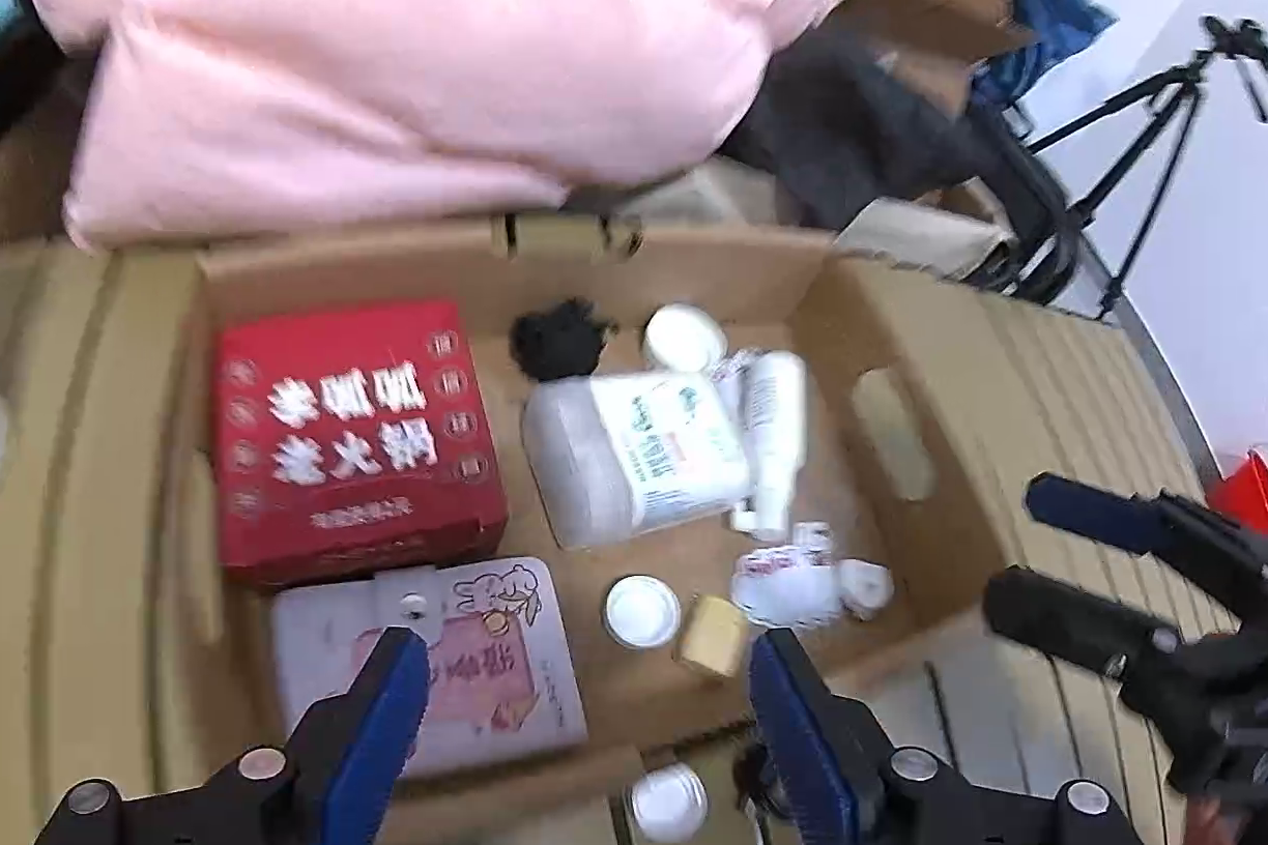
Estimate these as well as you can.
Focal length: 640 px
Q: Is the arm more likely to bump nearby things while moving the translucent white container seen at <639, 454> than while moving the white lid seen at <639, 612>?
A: Yes
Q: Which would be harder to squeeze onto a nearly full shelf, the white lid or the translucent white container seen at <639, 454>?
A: The translucent white container
